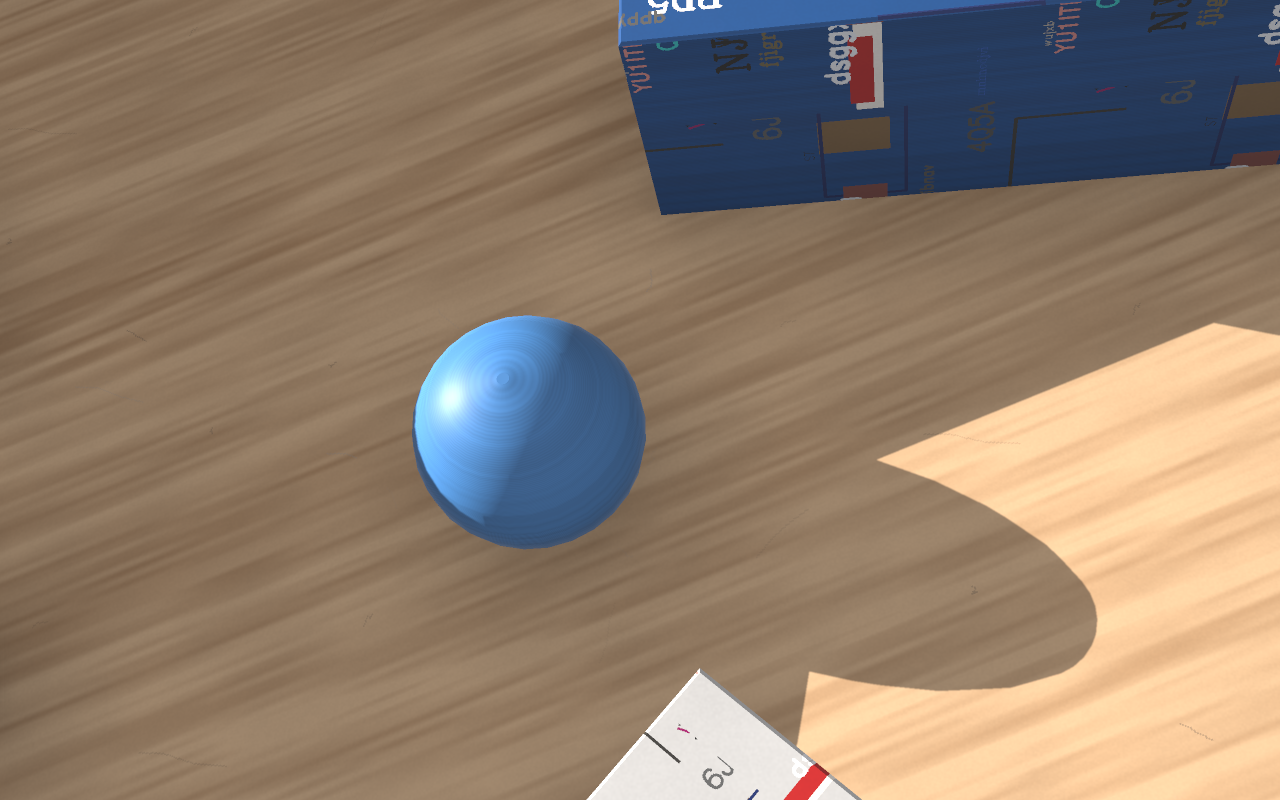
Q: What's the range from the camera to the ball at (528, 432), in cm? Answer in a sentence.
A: In camera coordinates, the ball at (528, 432) has a depth of 35.6cm.
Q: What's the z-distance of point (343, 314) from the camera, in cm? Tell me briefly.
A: Looking through the camera, point (343, 314) is about 44.2cm away.
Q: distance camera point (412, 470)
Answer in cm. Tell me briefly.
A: Point (412, 470) is at a depth of 41.7cm.
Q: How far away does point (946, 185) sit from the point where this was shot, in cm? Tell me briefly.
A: In camera coordinates, point (946, 185) has a depth of 42.6cm.
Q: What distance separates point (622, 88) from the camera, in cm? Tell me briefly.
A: Point (622, 88) is at a depth of 46.3cm.
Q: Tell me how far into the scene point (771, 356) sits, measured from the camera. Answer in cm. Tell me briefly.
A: The distance from the camera to point (771, 356) is 41.5cm.
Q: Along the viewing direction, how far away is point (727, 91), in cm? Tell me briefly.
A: The image puts point (727, 91) at a depth of 39.0cm.
